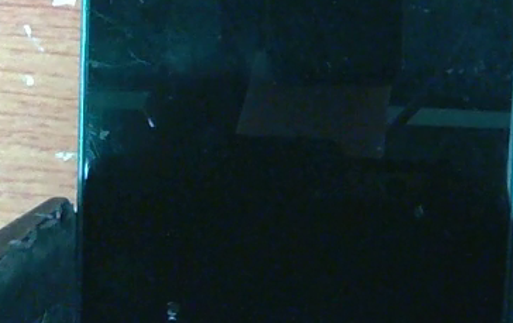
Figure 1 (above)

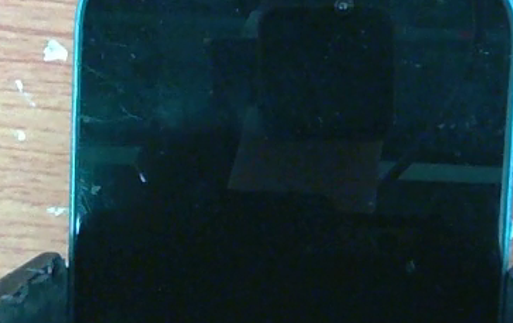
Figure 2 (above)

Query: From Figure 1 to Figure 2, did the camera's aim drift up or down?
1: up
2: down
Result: 1: up
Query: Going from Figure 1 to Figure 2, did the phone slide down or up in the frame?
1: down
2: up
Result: 1: down
